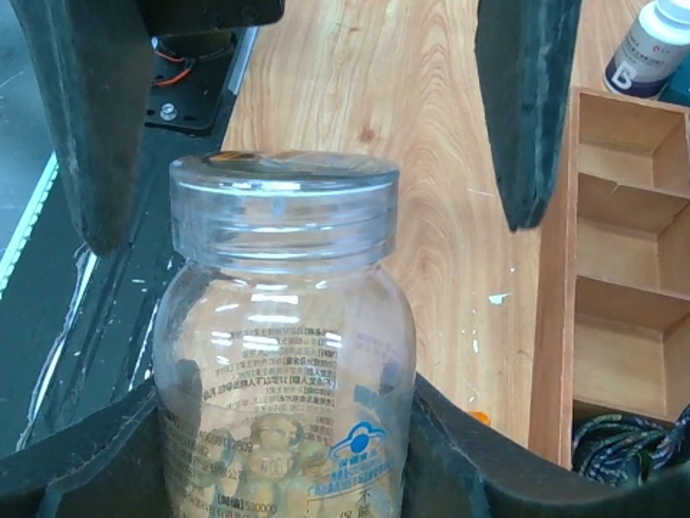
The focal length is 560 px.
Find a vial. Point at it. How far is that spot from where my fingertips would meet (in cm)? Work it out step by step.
Where the fingertips would meet: pixel (289, 375), depth ~ 14.9 cm
Vial: pixel (284, 345), depth ~ 8.7 cm
Ahead = object depth - fingertip depth = 8.7 - 14.9 = -6.2 cm
Right of the fingertips ~ 0.2 cm
Down from the fingertips ~ -1.3 cm
Distance = sqrt(ahead**2 + right**2 + down**2) = sqrt((-6.2)**2 + 0.2**2 + (-1.3)**2) = 6.3 cm
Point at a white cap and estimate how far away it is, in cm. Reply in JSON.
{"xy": [686, 0], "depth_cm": 41.9}
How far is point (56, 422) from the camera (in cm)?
34.7
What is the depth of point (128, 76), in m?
0.127
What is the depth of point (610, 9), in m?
0.548
